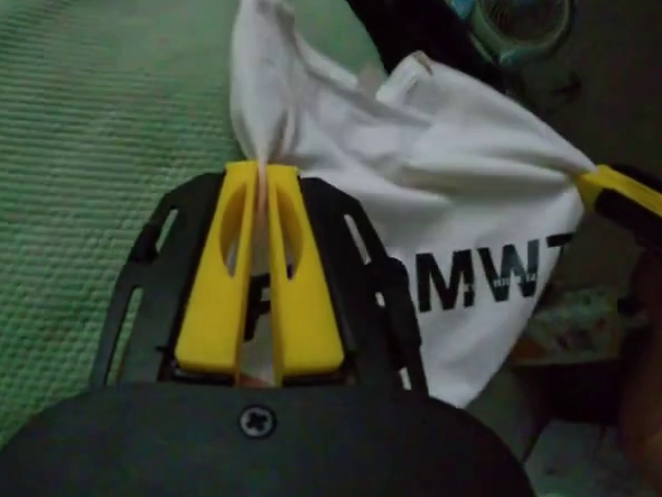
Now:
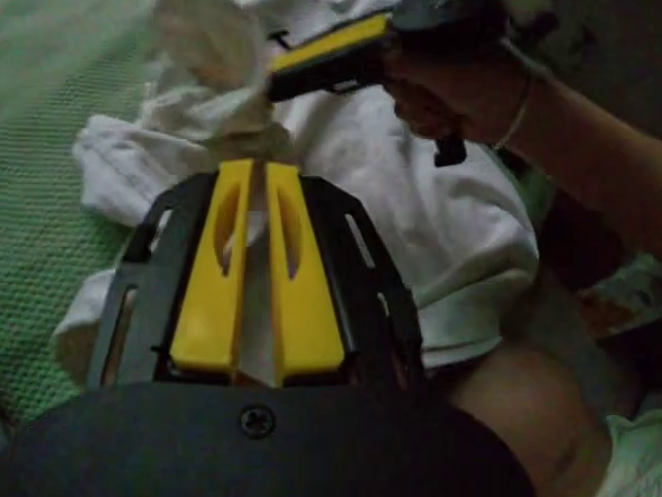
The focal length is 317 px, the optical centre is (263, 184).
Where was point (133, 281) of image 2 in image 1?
on the gripper
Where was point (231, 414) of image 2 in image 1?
on the gripper
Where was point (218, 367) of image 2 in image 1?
on the gripper
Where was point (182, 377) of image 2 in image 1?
on the gripper
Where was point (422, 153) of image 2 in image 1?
hidden
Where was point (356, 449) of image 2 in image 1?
on the gripper
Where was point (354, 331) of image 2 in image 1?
on the gripper
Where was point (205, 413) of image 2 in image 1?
on the gripper
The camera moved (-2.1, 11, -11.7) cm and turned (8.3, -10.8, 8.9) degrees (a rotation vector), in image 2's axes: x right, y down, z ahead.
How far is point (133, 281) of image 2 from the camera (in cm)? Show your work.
Match in image 1: it moves with the camera, so can't triangulate
Depth ≈ 7.7 cm
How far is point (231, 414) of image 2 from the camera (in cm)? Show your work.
Match in image 1: it moves with the camera, so can't triangulate
Depth ≈ 4.7 cm
